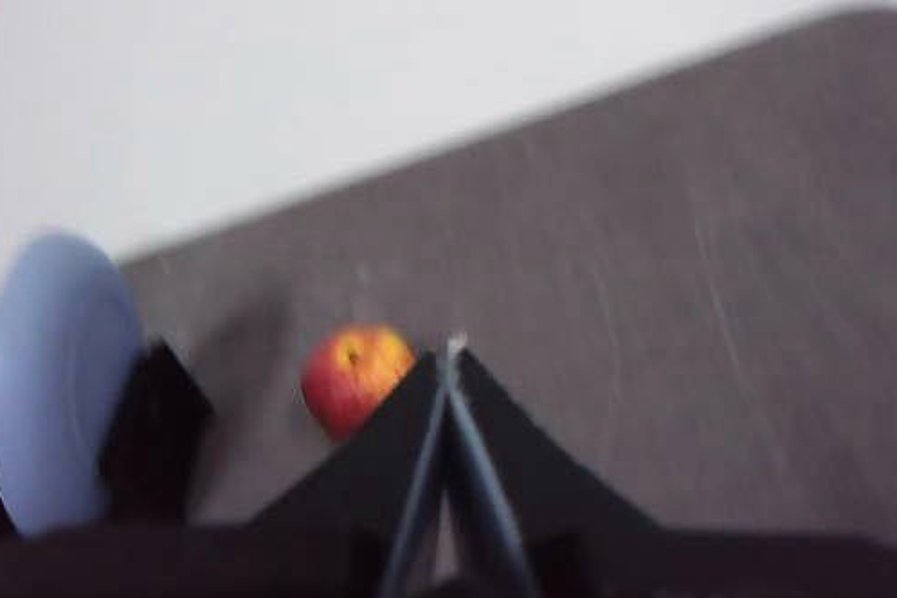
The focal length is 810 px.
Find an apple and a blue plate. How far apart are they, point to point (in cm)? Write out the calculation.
Apple: pixel (355, 375), depth ≈ 49.1 cm
Blue plate: pixel (60, 368), depth ≈ 44.6 cm
Offset in the image plane ≈ 15.6 cm
Depth offset = 49.1 − 44.6 = 4.5 cm
Straight-line distance = √(offset in the image plane² + depth offset²) = √(15.6² + 4.5²) = 16.2 cm
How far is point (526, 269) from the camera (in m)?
0.628
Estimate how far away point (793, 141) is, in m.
0.645
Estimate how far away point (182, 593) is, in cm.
5.2
